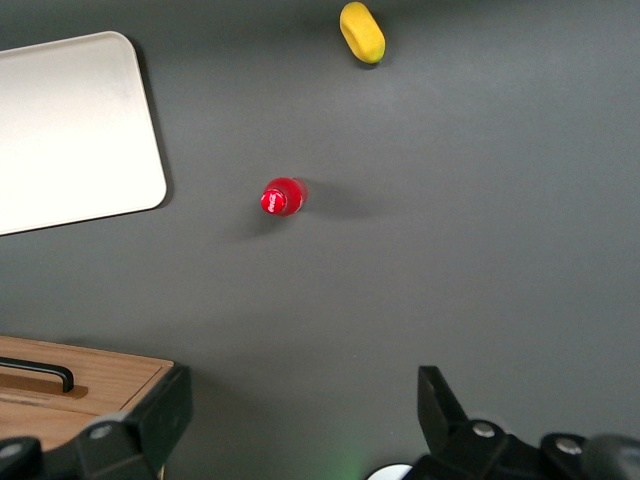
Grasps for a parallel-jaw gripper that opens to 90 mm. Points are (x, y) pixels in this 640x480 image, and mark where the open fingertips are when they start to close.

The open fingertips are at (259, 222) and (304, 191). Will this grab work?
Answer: Yes

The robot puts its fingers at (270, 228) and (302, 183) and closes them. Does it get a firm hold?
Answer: Yes

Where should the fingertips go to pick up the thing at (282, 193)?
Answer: [[275, 228], [287, 174]]

